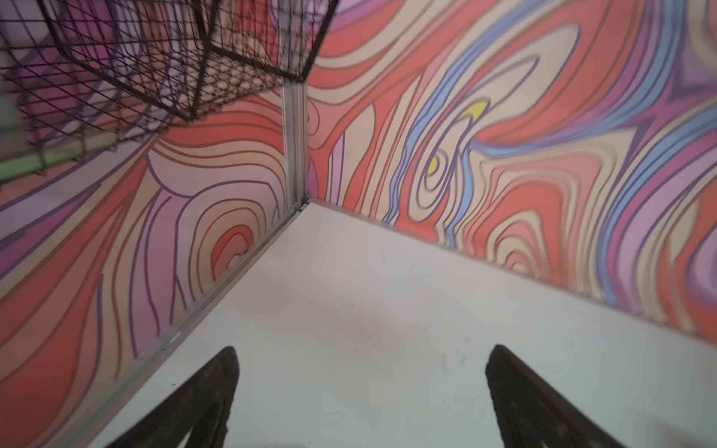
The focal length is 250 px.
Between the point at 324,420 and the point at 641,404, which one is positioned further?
the point at 641,404

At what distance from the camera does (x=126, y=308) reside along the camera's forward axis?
295 mm

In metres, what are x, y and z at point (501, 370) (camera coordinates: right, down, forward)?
(0.048, 0.048, 0.086)

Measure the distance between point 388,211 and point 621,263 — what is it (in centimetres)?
40.8

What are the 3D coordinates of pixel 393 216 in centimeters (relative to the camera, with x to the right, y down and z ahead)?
(6.9, -0.6, 53.5)

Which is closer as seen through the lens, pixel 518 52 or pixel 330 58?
pixel 518 52

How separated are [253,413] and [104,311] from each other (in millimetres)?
194

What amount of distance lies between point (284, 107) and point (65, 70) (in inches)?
11.30

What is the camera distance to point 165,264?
1.072ft

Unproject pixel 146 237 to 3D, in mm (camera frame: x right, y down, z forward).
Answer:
(-250, 19, 293)

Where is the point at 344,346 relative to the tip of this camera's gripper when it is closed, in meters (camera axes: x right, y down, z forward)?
(-0.020, 0.101, 0.228)

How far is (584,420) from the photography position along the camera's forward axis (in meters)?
0.062

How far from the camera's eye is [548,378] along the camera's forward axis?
1.062 ft

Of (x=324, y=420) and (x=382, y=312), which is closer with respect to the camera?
(x=324, y=420)

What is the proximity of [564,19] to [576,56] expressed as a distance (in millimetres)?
45

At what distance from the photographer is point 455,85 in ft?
1.272

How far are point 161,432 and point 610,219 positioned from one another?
0.565 m

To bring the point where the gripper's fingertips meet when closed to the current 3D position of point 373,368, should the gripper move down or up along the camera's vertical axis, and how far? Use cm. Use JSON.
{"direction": "down", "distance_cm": 11.9}

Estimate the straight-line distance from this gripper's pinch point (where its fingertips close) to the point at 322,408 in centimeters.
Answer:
22.8

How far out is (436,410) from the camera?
28.2 centimetres

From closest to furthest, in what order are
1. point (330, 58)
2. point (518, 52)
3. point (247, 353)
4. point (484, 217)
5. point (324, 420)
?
point (324, 420)
point (247, 353)
point (518, 52)
point (330, 58)
point (484, 217)

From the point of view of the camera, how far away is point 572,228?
0.427 metres

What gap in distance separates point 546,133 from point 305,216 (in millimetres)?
426

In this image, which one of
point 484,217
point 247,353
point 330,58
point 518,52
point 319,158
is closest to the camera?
point 247,353

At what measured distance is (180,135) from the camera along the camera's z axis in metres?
0.294

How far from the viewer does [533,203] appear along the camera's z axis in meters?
0.430

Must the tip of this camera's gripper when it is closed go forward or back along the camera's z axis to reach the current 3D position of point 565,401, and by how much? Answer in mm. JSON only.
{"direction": "back", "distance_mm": 26}
